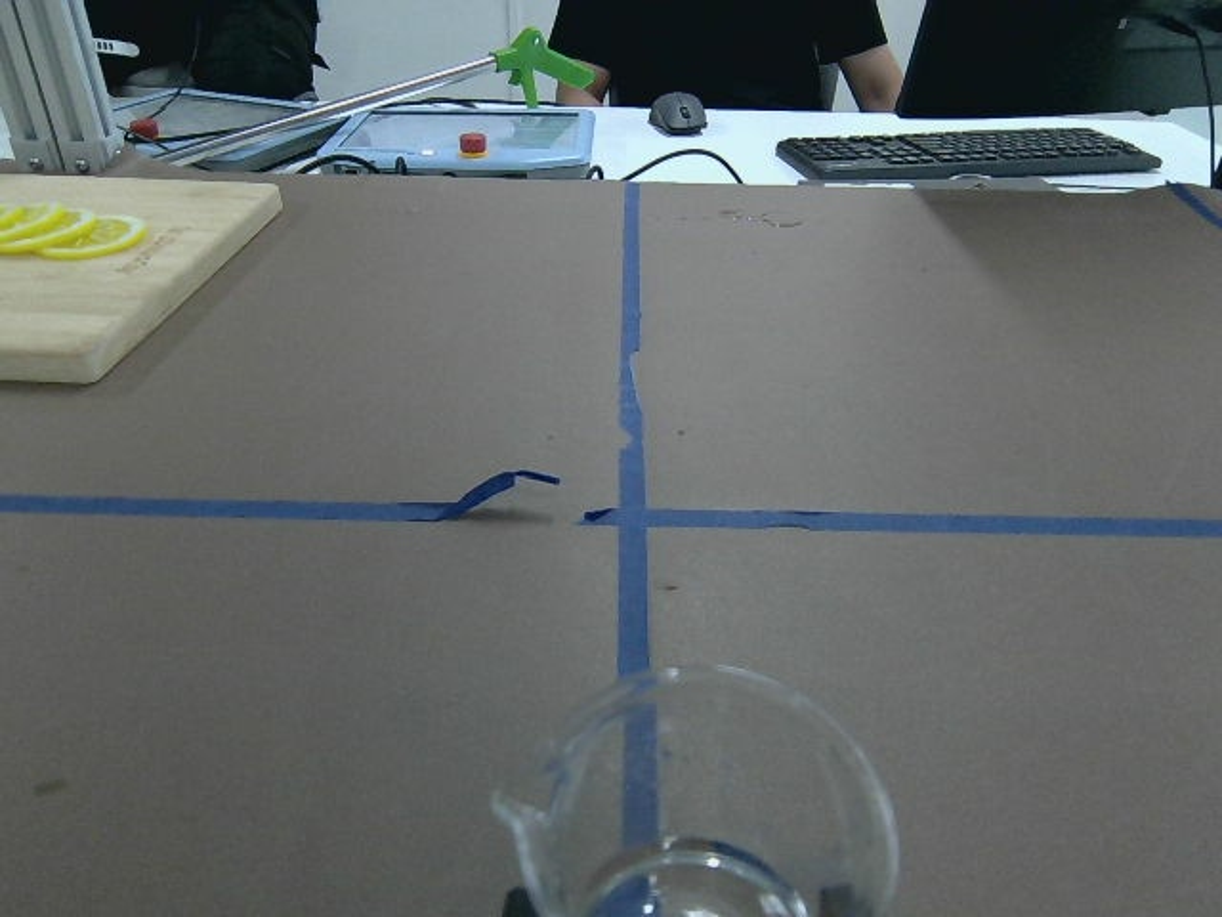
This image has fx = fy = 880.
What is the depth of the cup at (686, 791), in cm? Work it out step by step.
Actual size: about 10.0 cm
Opposite edges: (497, 791), (884, 791)
Size in pixels = 884 - 497 = 387 px
Depth = focal length * actual size / size in pixels = 880 * 10.0 / 387 = 22.7 cm
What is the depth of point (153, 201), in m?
0.540
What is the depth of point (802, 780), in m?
0.228
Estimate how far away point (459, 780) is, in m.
0.229
